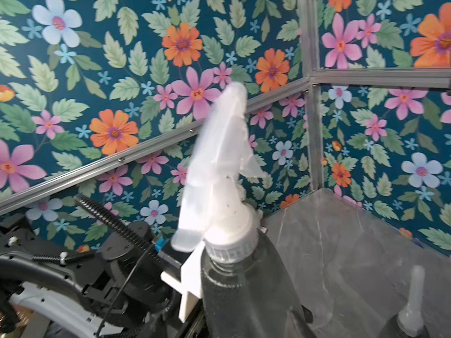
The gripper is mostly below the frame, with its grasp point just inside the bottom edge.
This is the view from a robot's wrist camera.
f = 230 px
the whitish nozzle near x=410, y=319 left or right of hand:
right
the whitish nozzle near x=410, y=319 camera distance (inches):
12.9
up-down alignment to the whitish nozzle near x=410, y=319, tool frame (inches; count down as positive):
8.2
